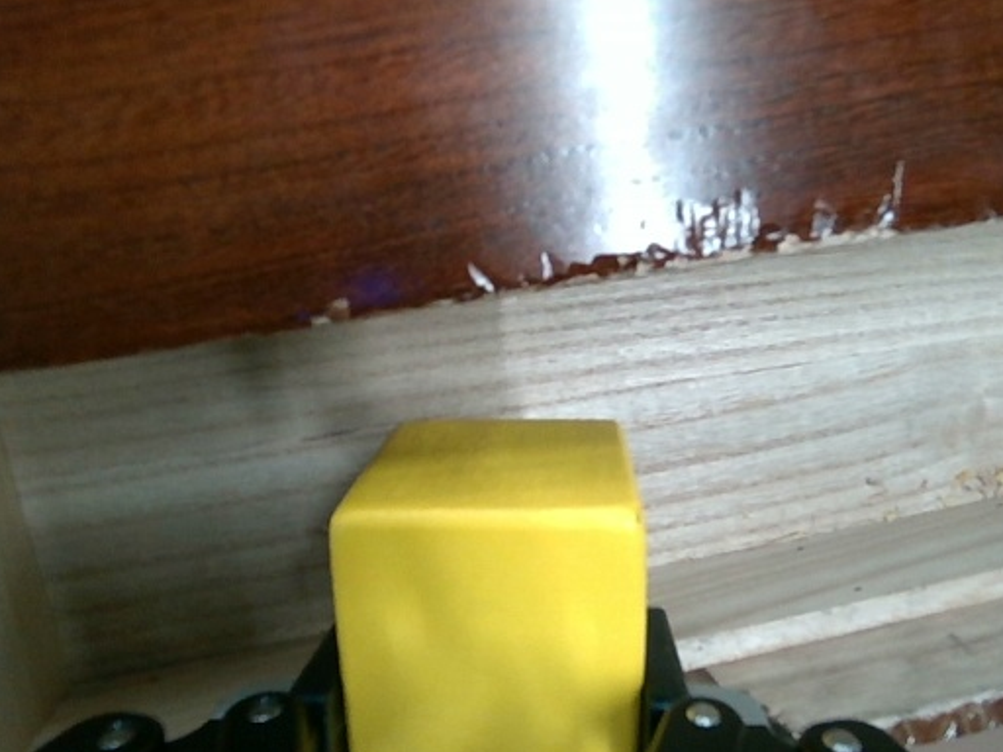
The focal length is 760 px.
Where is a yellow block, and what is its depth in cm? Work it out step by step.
Location: (490, 537)
Edge pixels: (335, 600), (645, 600)
Size in the image = 645 - 335 = 310 px
Physical size ≈ 4.8 cm
Distance = focal length × physical size / size in the image = 760 × 4.8 / 310 = 11.8 cm
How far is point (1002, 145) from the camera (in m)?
0.123
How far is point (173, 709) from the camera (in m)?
0.179
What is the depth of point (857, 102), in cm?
11.8
